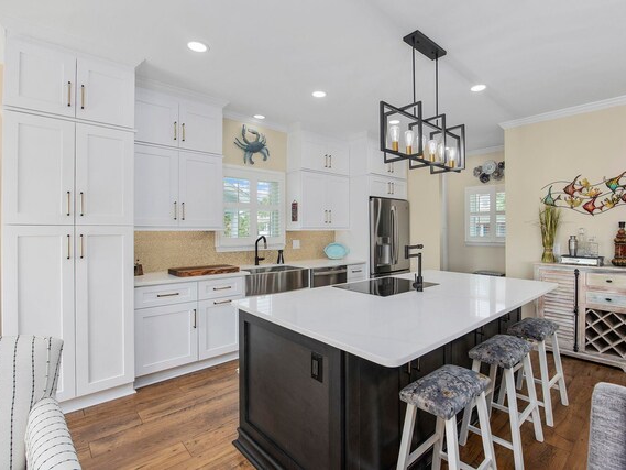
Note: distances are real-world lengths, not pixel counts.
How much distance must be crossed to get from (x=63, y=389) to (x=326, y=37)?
3059 millimetres

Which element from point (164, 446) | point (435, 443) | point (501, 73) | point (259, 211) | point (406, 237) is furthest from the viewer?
point (406, 237)

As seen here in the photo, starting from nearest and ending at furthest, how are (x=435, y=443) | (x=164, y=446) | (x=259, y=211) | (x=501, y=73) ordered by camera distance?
(x=435, y=443) → (x=164, y=446) → (x=501, y=73) → (x=259, y=211)

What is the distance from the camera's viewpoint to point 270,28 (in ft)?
7.20

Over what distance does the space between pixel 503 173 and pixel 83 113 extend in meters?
5.24

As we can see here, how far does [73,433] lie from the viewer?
87.8 inches

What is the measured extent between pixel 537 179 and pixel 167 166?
13.2 feet

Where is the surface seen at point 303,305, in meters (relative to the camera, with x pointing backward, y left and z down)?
(-1.93, 0.05, 0.41)

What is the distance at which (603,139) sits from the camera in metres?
3.32

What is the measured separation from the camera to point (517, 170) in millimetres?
3911

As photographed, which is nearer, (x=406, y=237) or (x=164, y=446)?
(x=164, y=446)

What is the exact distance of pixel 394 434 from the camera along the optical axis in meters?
1.59

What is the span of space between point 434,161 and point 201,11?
1796 mm

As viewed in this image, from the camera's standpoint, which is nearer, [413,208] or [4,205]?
[4,205]

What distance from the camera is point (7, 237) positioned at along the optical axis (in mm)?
2244

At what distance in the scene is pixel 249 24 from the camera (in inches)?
85.2

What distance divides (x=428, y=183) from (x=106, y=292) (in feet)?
13.8

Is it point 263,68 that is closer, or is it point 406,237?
point 263,68

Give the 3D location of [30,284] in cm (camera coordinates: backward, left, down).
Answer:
(-233, 189, 33)

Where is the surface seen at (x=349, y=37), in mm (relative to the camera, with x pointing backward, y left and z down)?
(-2276, -255, -1355)

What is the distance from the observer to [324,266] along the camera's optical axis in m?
4.03

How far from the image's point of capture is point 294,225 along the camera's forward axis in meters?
4.27

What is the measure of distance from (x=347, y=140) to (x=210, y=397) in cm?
363
